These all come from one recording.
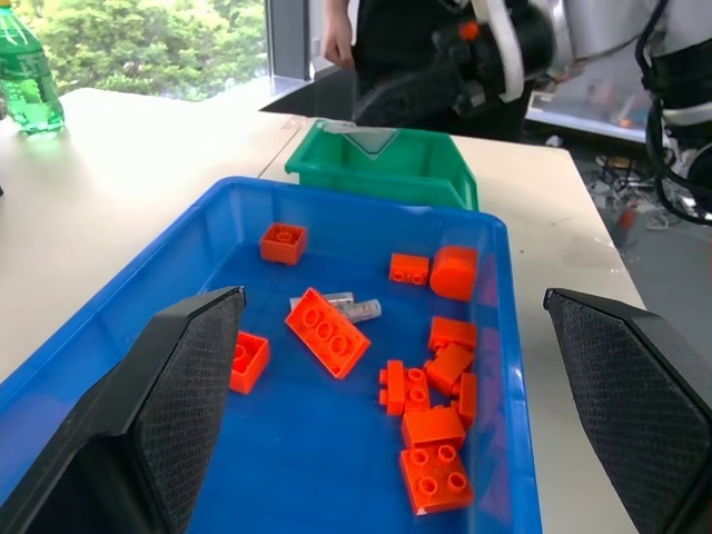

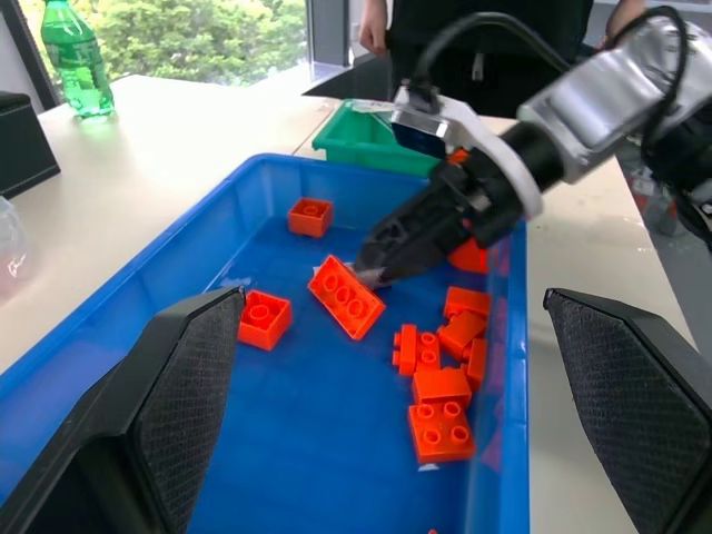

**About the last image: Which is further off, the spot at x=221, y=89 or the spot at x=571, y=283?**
the spot at x=221, y=89

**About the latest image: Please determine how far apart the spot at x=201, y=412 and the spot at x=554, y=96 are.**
9.9 inches

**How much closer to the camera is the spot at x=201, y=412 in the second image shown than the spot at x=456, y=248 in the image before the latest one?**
10.6 inches

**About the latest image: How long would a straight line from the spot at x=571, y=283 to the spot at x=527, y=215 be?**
5.0 inches

